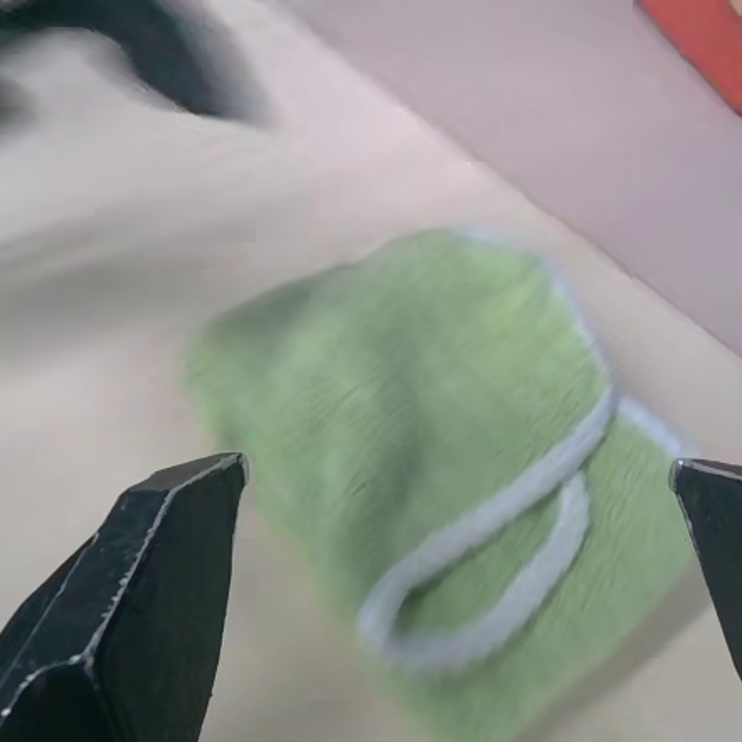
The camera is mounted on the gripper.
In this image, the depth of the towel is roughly 26.0cm.
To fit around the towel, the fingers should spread 19.5cm.
